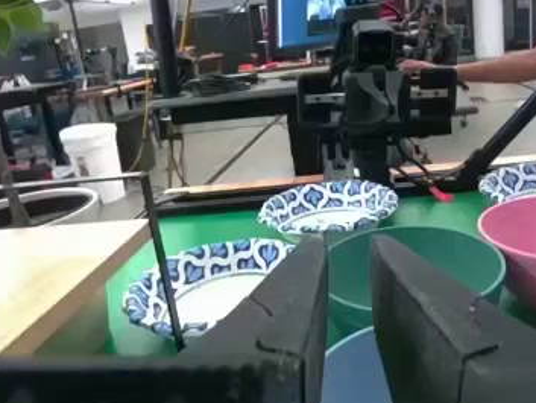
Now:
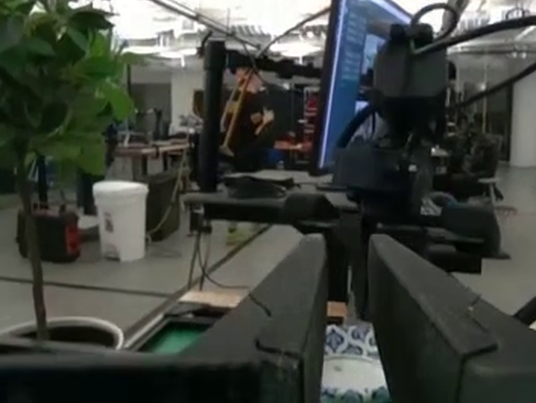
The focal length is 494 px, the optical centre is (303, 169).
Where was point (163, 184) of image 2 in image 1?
[131, 122]
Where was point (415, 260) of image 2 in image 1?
on the gripper
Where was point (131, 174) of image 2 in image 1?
[96, 116]
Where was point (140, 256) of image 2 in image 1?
[121, 195]
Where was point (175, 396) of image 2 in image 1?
on the gripper
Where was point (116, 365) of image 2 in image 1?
on the gripper
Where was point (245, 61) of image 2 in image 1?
out of view
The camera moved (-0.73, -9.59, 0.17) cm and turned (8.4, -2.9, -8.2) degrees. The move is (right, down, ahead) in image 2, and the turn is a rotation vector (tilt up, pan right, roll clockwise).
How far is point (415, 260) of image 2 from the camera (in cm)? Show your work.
Same point in image 1: it moves with the camera, so can't triangulate
Depth ≈ 9.1 cm
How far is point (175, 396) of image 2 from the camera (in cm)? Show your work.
Same point in image 1: it moves with the camera, so can't triangulate
Depth ≈ 3.6 cm
